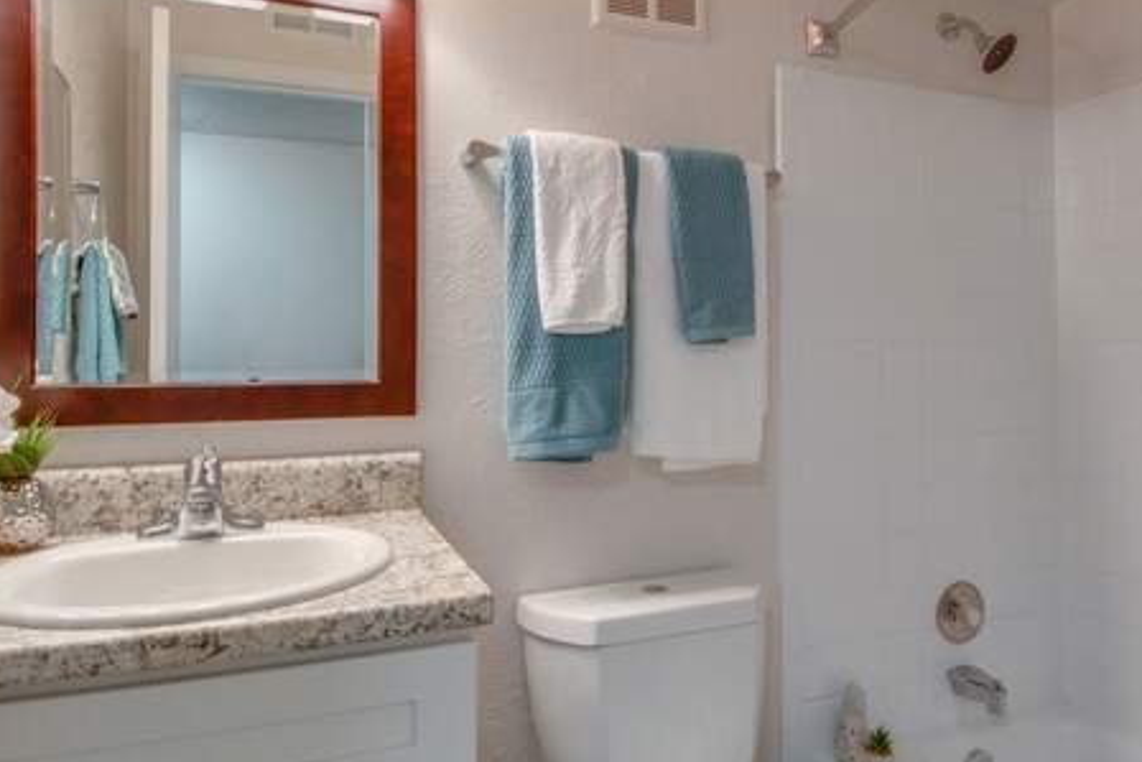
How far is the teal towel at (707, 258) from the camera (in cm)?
148.7
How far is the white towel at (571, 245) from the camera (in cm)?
139.3
